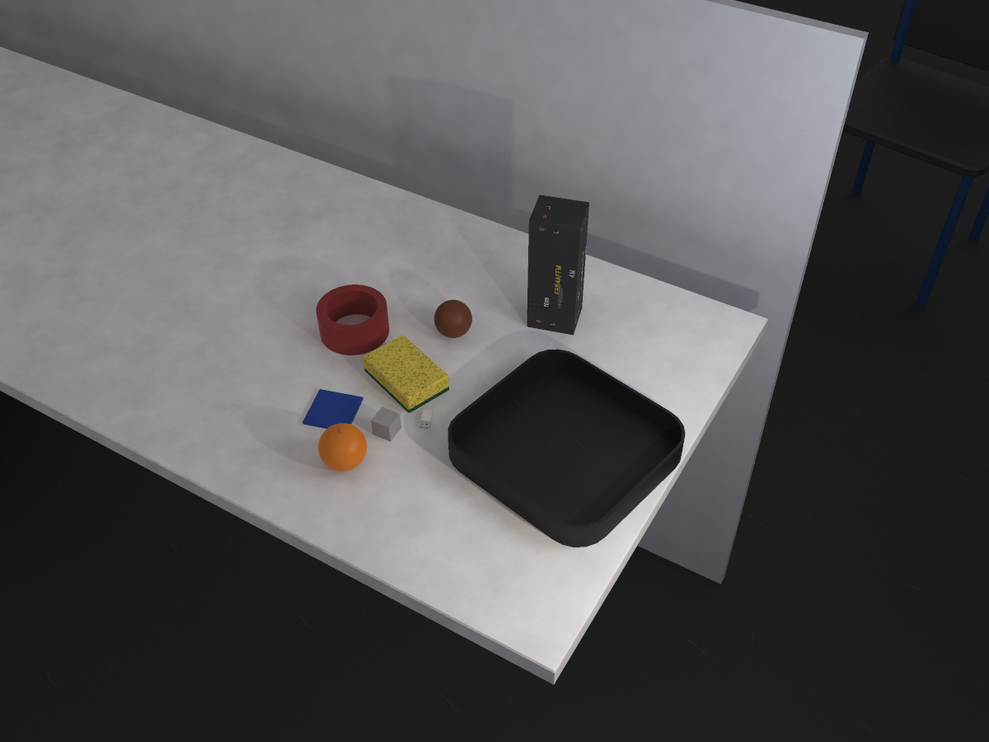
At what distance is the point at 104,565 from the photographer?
7.600 feet

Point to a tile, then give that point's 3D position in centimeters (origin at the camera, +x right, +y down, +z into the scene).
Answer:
[332,409], at (-22.6, 5.3, 144.4)

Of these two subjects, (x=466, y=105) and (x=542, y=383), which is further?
(x=466, y=105)

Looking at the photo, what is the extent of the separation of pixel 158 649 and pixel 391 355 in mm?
1069

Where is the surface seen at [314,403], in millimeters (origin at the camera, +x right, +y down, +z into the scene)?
(-252, 46, 1452)

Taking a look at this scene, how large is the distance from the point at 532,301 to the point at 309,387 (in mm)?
348

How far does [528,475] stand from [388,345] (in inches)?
11.73

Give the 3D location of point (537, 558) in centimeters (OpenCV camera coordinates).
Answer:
(5.3, 23.0, 127.0)

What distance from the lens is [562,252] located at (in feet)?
4.75

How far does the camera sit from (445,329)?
151.6 cm

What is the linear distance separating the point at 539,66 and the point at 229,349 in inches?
26.08

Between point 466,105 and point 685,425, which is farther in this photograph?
point 466,105

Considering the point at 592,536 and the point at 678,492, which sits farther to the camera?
the point at 678,492

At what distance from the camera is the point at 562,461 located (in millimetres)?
1375

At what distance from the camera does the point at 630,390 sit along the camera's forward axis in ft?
4.64

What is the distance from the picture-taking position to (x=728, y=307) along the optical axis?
159.2 cm

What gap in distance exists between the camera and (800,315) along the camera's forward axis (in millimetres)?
2884

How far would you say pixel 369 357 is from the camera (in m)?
1.48
